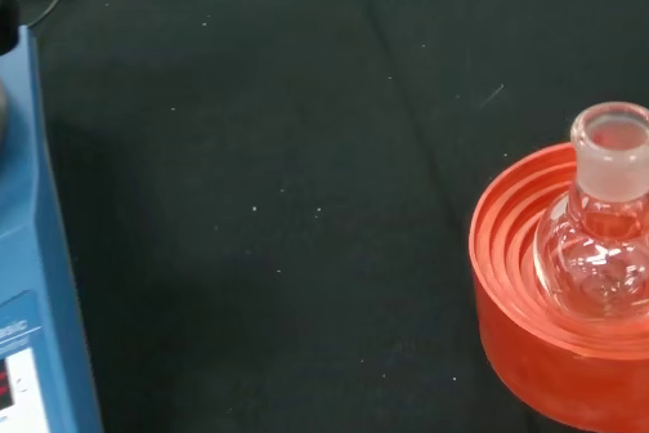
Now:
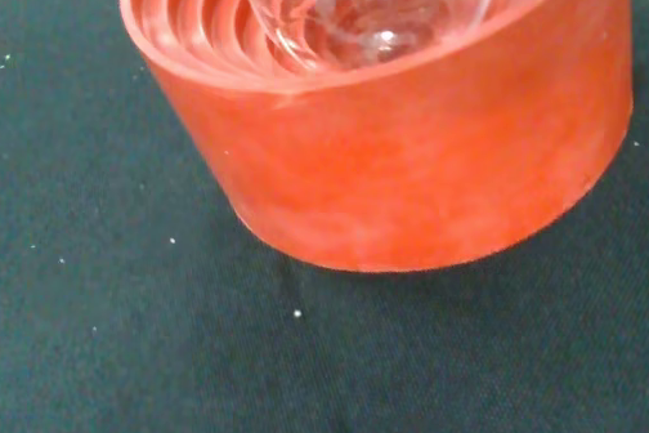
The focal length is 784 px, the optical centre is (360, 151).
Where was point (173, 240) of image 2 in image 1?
[455, 378]
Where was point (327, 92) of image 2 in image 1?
[605, 360]
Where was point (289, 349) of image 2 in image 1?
out of view
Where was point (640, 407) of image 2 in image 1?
out of view
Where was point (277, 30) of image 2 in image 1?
[551, 286]
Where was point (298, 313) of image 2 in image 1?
out of view
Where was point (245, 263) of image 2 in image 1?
[503, 405]
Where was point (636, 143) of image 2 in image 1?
out of view
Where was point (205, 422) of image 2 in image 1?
out of view
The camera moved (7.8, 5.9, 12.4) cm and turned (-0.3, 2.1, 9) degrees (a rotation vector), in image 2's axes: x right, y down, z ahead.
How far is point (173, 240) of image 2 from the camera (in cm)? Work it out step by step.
Match in image 1: (455, 378)
Lens distortion: small
Without the rotation = (455, 378) rotated by (0.3, -2.1, -9) degrees = (460, 357)
Shift in x = 460 - 173 = 287 px
Pixels from centre = 460 - 360 = 100 px
Depth = (focal length · move right - pixels from centre · move ahead) / shift = (784 · 7.8 - 100 · 12.4) / 287 = (6115.2 - 1240) / 287 = 4875.2 / 287 = 17.0 cm
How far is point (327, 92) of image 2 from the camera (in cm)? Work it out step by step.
Match in image 1: (605, 360)
Lens distortion: small
Without the rotation = (605, 360) rotated by (0.3, -2.1, -9) degrees = (602, 315)
Shift in x = 602 - 327 = 275 px
Pixels from centre = 602 - 360 = 242 px
Depth = (focal length · move right - pixels from centre · move ahead) / shift = (784 · 7.8 - 242 · 12.4) / 275 = (6115.2 - 3000.8) / 275 = 3114.4 / 275 = 11.3 cm
